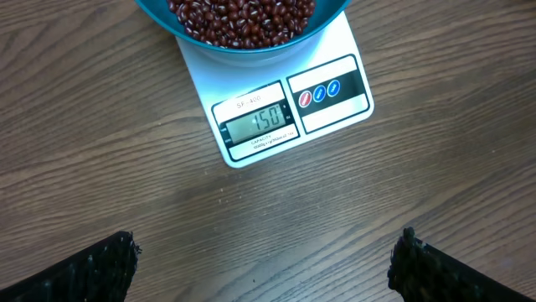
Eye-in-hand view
What's the distance between the gripper's fingertips and the scale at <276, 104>? Measure in inches. No need to be exact. -> 7 in
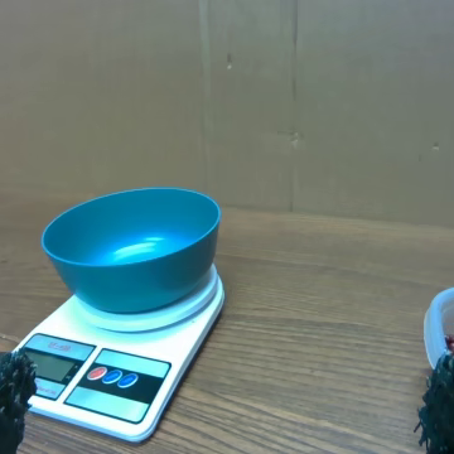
What's the distance between the gripper's fingertips and the bowl at <129, 245>? Measure in inches. No need to be exact. -> 15 in
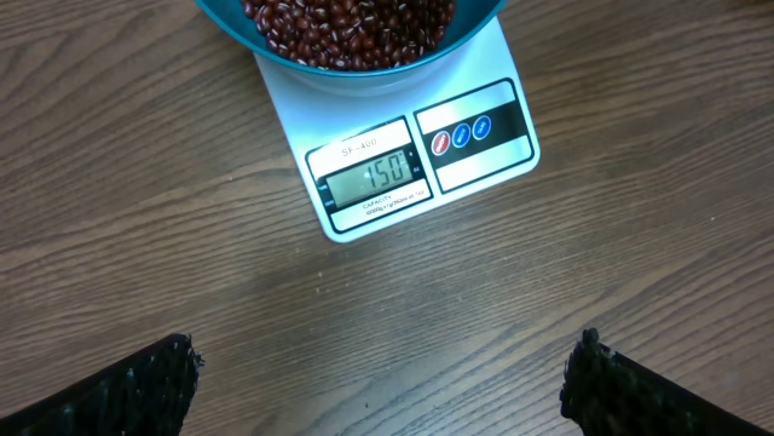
What's the distance between the gripper's fingertips and the scale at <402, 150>? Measure in inches. No need to be exact. -> 7 in
